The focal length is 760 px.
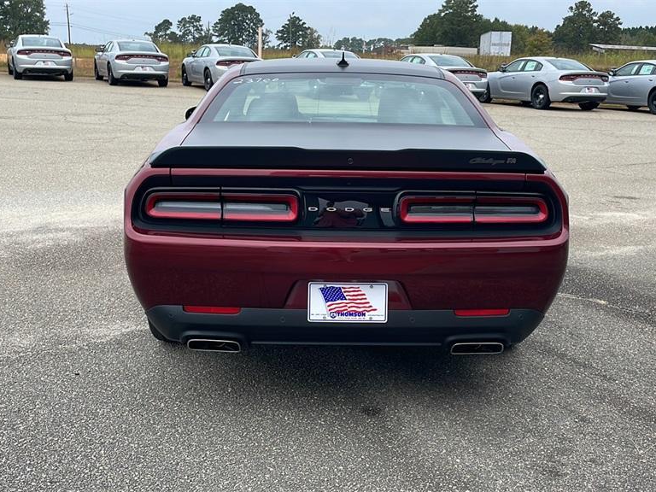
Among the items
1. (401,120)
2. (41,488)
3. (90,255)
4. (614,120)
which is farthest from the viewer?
(614,120)

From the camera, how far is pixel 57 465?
109 inches

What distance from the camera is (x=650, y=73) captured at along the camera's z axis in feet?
62.1

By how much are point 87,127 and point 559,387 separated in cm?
1074

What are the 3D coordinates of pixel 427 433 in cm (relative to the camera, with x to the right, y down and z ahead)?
(40, 76, 305)

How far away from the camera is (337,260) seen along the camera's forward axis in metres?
2.86

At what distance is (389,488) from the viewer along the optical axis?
8.75 ft

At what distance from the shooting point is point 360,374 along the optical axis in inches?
143

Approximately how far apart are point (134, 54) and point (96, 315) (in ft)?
61.2

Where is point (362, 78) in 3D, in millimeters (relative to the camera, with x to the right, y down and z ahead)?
(198, -958, 4328)

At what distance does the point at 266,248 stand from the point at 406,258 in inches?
20.9

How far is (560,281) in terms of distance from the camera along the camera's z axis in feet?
10.1

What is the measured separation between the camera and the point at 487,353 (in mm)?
3152

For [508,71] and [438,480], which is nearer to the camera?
[438,480]

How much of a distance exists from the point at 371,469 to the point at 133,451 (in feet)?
2.96

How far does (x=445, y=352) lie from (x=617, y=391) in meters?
0.86

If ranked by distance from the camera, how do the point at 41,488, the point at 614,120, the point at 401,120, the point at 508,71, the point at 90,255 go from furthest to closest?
the point at 508,71, the point at 614,120, the point at 90,255, the point at 401,120, the point at 41,488

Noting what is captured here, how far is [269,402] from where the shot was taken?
3314 mm

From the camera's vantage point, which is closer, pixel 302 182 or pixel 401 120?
pixel 302 182

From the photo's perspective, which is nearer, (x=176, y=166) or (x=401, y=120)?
(x=176, y=166)

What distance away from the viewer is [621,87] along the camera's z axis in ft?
64.3

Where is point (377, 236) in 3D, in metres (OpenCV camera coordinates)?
(0.19, -0.04, 2.91)

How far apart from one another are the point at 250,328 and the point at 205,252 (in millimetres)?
360
